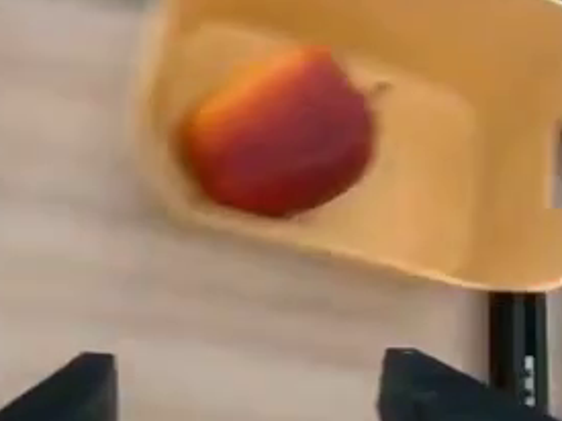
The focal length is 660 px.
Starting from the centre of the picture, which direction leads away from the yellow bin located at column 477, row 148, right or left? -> left
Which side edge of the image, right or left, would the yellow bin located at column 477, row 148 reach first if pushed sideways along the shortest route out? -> right
